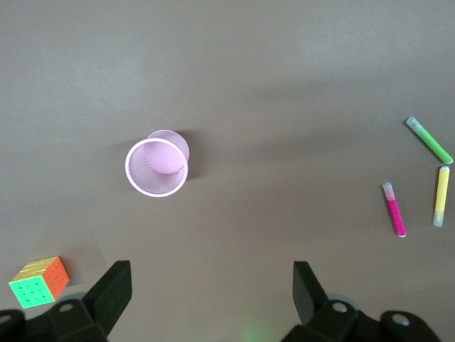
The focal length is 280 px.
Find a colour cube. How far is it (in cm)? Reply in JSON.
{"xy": [39, 281], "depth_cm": 48.6}
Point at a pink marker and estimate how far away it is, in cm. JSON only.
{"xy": [394, 208], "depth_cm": 55.7}
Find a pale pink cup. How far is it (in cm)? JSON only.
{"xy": [157, 166], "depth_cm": 49.4}
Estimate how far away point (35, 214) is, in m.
0.508
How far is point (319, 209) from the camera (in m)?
0.555
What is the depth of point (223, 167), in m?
0.510
